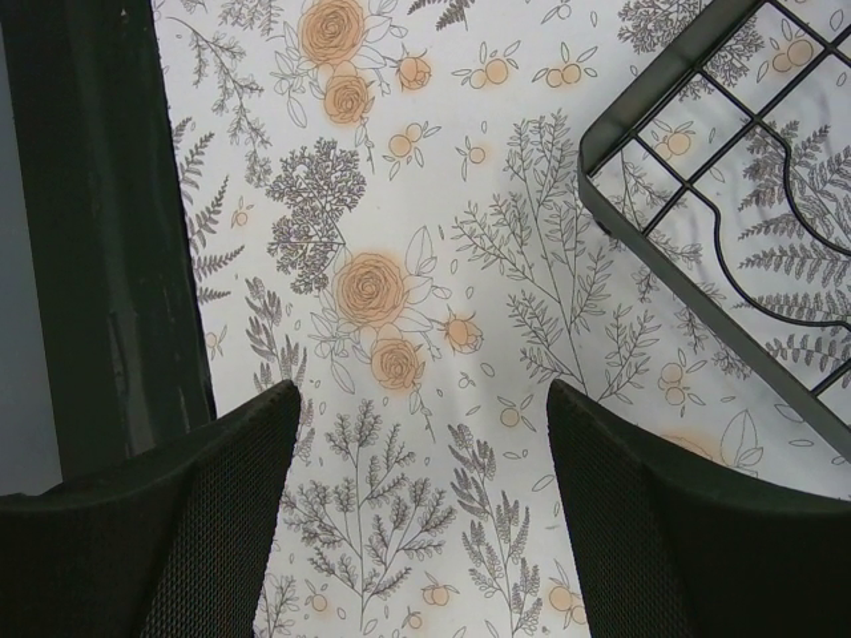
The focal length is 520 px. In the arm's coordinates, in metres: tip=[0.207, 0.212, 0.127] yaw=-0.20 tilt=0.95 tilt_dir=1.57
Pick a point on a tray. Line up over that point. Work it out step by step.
Tray: pixel (684, 65)
Going straight down, the gripper lands at: (485, 375)
Error right in the image ≈ 0.086 m
Error up in the image ≈ 0.125 m
Image right, in the arm's axes = (cos(yaw), sin(yaw)) = (cos(-0.20), sin(-0.20)) = (0.980, -0.199)
Image up, in the arm's axes = (-sin(yaw), cos(yaw)) = (0.199, 0.980)
Move = error right × image right + error up × image up = 0.086 × (0.980, -0.199) + 0.125 × (0.199, 0.980) = (0.109, 0.105) m
Target = tip + move = (0.207, 0.212) + (0.109, 0.105) = (0.316, 0.317) m
Length of the move = √(0.109² + 0.105²) = 0.151 m
Lined up before the move (within 0.02 m)? 0.151 ≥ 0.02, so no
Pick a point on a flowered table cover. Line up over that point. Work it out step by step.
Flowered table cover: pixel (400, 255)
Going straight down, the gripper lands at: (485, 375)
Error right in the image ≈ -0.044 m
Error up in the image ≈ 0.061 m
Image right, in the arm's axes = (cos(yaw), sin(yaw)) = (cos(-0.20), sin(-0.20)) = (0.980, -0.199)
Image up, in the arm's axes = (-sin(yaw), cos(yaw)) = (0.199, 0.980)
Move = error right × image right + error up × image up = -0.044 × (0.980, -0.199) + 0.061 × (0.199, 0.980) = (-0.031, 0.069) m
Target = tip + move = (0.207, 0.212) + (-0.031, 0.069) = (0.176, 0.281) m
Length of the move = √((-0.031)² + 0.069²) = 0.076 m
Lined up before the move (within 0.02 m)? 0.076 ≥ 0.02, so no
